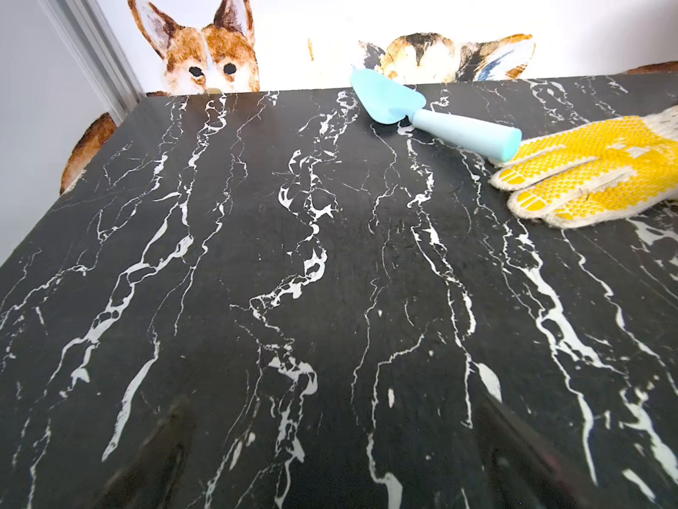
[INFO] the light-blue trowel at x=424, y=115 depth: 28.3 centimetres
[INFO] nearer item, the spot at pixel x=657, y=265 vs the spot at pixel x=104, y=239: the spot at pixel x=657, y=265
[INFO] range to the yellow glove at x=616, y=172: 21.5 centimetres
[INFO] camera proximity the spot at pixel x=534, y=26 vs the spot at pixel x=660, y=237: the spot at pixel x=660, y=237
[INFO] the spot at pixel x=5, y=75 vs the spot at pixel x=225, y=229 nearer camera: the spot at pixel x=225, y=229
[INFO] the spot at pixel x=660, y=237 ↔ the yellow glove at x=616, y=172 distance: 5.2 centimetres
